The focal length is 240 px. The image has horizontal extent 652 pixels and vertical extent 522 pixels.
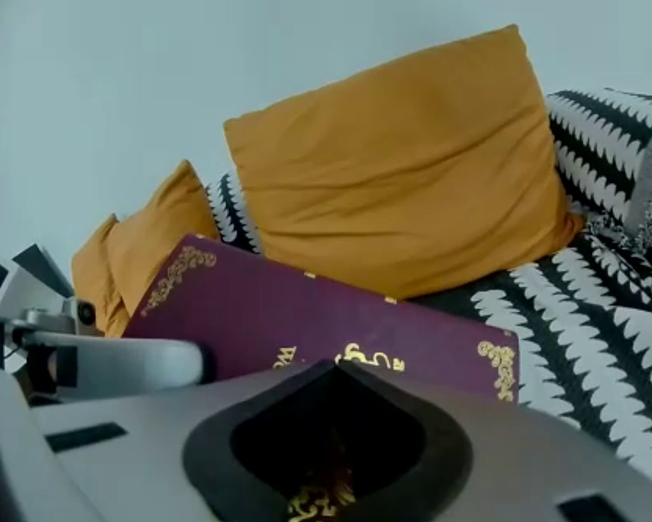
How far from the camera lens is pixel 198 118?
489 mm

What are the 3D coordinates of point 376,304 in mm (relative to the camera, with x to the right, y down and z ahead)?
(28, 24, 127)

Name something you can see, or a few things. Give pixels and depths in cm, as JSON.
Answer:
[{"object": "gold-decorated cover", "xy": [314, 312], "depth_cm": 12.4}]

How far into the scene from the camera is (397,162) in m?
0.28

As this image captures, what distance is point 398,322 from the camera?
0.405 ft

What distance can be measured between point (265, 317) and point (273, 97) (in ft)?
1.69

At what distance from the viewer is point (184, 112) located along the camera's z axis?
1.580 feet

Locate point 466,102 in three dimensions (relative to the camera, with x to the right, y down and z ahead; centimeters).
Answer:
(18.3, -20.7, 24.1)

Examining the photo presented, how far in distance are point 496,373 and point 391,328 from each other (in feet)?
0.23

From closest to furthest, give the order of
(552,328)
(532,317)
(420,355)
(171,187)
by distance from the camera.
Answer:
(420,355) → (552,328) → (532,317) → (171,187)

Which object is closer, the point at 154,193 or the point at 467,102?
the point at 467,102

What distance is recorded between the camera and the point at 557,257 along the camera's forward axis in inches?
9.30

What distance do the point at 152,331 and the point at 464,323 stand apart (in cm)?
17.6

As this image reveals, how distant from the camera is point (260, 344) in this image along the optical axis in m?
0.12

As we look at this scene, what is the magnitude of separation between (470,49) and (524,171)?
197 millimetres

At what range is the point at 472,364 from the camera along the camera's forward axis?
11.3 centimetres

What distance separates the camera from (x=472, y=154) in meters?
0.26

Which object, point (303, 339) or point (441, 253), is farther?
point (441, 253)
